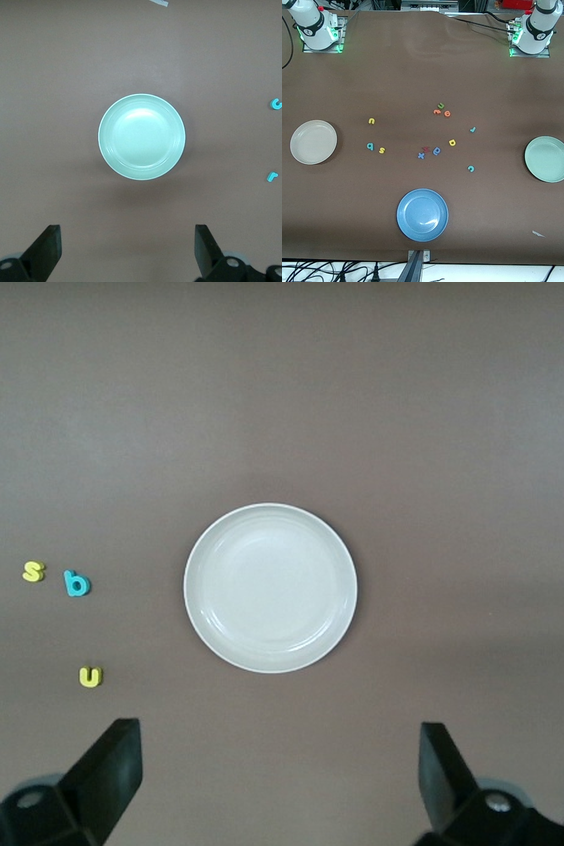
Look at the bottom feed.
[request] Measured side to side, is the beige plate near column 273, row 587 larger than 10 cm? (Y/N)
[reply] Y
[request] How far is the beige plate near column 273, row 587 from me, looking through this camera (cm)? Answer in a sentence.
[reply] The distance between the lens and the beige plate near column 273, row 587 is 56.2 cm.
